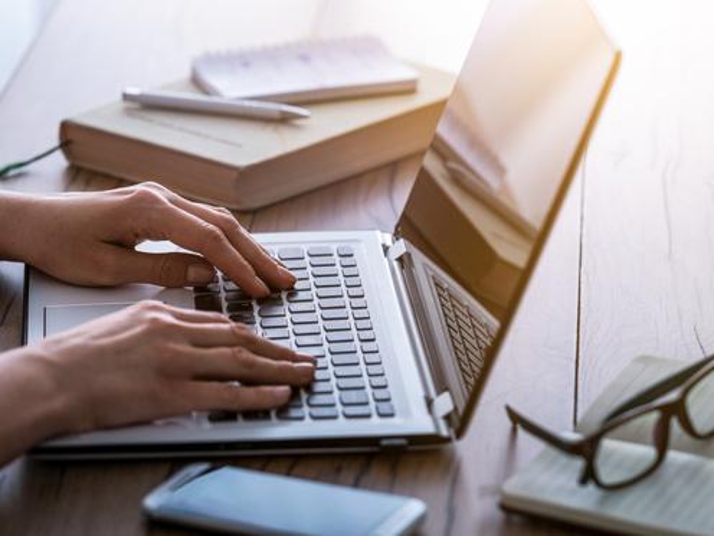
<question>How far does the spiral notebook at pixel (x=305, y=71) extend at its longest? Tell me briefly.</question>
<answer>Probably 0.15 meters.</answer>
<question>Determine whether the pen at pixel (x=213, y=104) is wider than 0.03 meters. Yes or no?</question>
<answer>no</answer>
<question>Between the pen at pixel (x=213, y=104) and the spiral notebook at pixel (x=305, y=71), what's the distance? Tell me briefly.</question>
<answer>Estimated: 0.09 meters.</answer>
